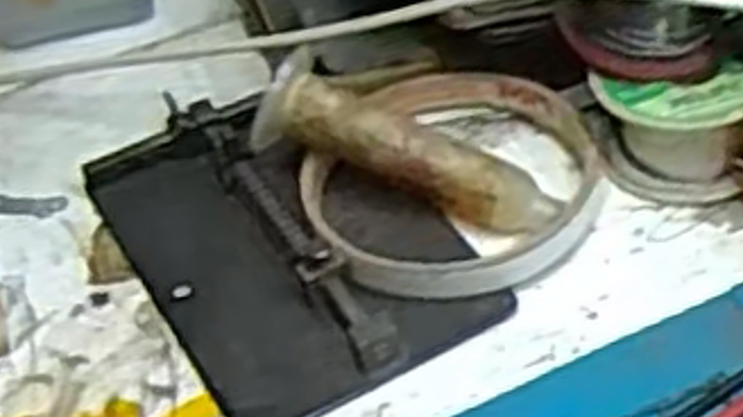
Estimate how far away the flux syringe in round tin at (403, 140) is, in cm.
37.5
